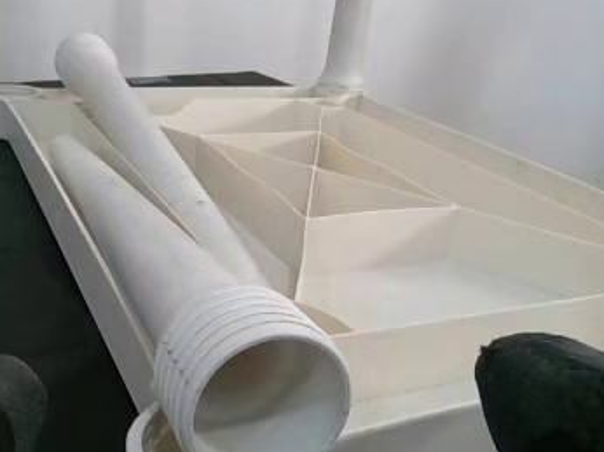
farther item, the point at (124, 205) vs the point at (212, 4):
the point at (212, 4)
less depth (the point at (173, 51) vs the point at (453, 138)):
the point at (453, 138)
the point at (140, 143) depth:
40.3 centimeters
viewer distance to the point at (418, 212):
39.3 centimeters
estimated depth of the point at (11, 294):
32.1 centimeters
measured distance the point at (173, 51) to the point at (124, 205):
54.5 centimeters
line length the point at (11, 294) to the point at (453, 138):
33.2 centimeters
